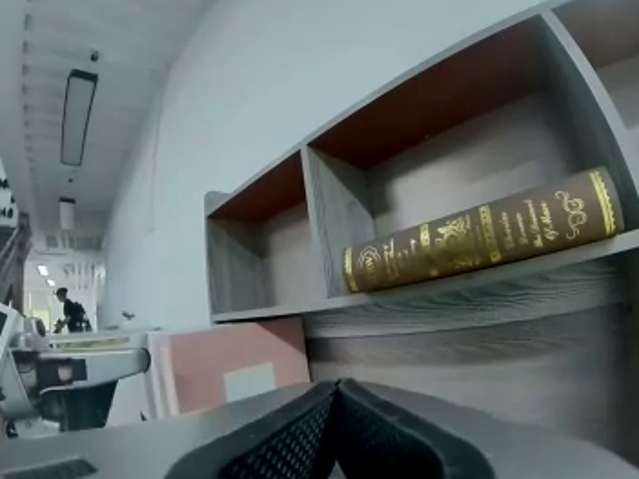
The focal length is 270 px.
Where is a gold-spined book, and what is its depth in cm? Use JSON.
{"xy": [483, 234], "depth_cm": 17.9}
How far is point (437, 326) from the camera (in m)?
0.34
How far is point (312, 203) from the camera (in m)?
0.34
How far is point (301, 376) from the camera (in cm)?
47.1
